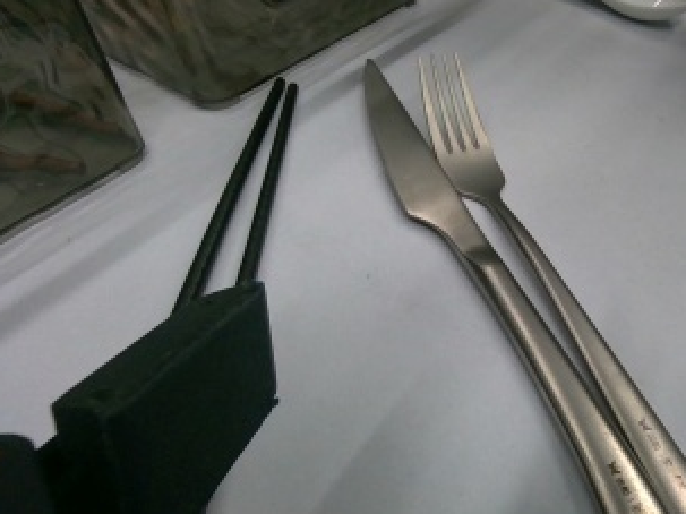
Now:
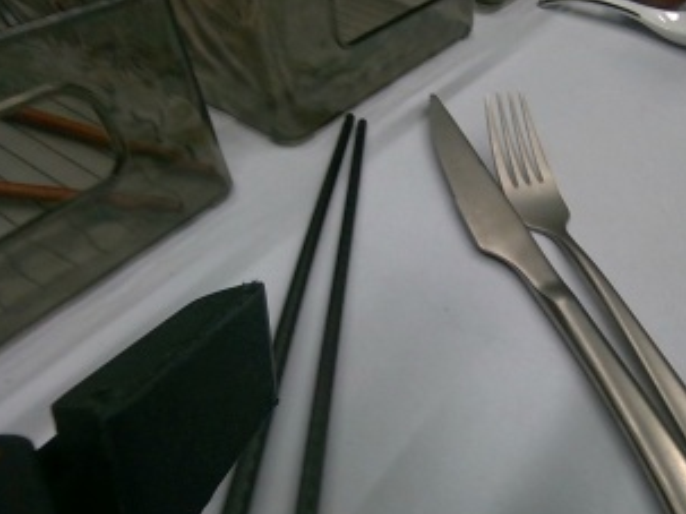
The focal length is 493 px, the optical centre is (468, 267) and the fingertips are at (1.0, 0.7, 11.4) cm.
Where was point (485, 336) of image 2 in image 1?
[407, 302]
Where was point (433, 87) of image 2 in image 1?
[372, 53]
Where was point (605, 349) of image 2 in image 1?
[532, 317]
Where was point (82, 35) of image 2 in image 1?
out of view
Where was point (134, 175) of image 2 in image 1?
[20, 131]
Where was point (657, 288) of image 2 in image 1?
[591, 256]
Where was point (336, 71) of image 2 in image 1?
[263, 32]
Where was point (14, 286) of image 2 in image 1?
out of view
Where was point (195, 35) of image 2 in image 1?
out of view
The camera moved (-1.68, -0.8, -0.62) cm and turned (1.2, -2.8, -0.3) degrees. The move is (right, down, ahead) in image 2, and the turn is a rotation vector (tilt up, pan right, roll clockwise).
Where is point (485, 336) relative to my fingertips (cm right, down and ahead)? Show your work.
In image 1: (407, 302)
Lens distortion: small
Without the rotation = (407, 302) rotated by (-1.2, 2.8, 0.3) degrees = (431, 312)
Shift in x = 431 - 485 = -54 px
Pixels from centre = 431 - 468 = -37 px
Depth = (focal length * move right - pixels from centre * move ahead) / shift = (493 * (-1.68) - (-37) * (-0.62)) / (-54) = (-828.24 - 22.94) / (-54) = -851.18 / (-54) = 15.8 cm
Right of the camera = (x - centre x) * depth / focal length = (485 - 468) * 15.8 / 493 = 0.5 cm
Down from the camera = (y - centre y) * depth / focal length = (336 - 267) * 15.8 / 493 = 2.2 cm
From the fingertips = (right, down, depth) - fingertips = (0.5, 2.2, 15.8) - (1.0, 0.7, 11.4) = (-0.5, 1.5, 4.4) cm
Between the fingers? no
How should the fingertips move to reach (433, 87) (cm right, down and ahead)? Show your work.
In image 1: (372, 53)
Lens distortion: small
Without the rotation = (372, 53) rotated by (-1.2, 2.8, 0.3) degrees = (399, 66)
Shift in x = 399 - 433 = -34 px
Pixels from centre = 399 - 468 = -69 px
Depth = (focal length * move right - pixels from centre * move ahead) / shift = (493 * (-1.68) - (-69) * (-0.62)) / (-34) = (-828.24 - 42.78) / (-34) = -871.02 / (-34) = 25.6 cm
Right of the camera = (x - centre x) * depth / focal length = (433 - 468) * 25.6 / 493 = -1.8 cm
Down from the camera = (y - centre y) * depth / focal length = (87 - 267) * 25.6 / 493 = -9.3 cm
From the fingertips = (right, down, depth) - fingertips = (-1.8, -9.3, 25.6) - (1.0, 0.7, 11.4) = (-2.8, -10.0, 14.2) cm
Between the fingers? no
